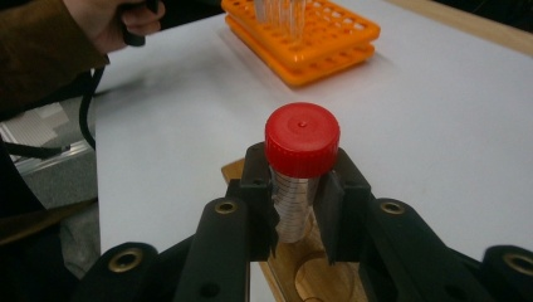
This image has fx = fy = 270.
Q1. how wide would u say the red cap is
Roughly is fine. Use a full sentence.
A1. The span of the red cap from edge to edge is 2cm.

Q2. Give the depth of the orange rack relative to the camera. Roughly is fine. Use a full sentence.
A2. Looking through the camera, the orange rack is about 30cm away.

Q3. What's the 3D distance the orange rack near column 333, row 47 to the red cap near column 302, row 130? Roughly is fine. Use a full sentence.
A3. As the crow flies, the orange rack near column 333, row 47 to the red cap near column 302, row 130 is 26cm.

